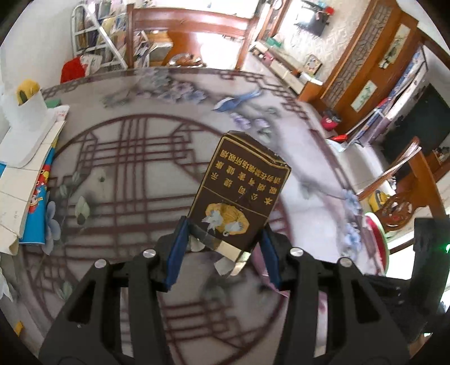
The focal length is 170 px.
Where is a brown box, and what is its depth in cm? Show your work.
Position in the image: (244, 179)
Edges: (211, 248), (261, 144)
Apparent size = sqrt((261 - 211)**2 + (248 - 144)**2) = 115 px
Physical size ~ 7.4 cm
Distance = focal length * physical size / apparent size = 170 * 7.4 / 115 = 10.9 cm
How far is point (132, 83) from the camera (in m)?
0.34
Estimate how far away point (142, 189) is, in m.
0.22
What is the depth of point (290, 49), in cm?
246.9
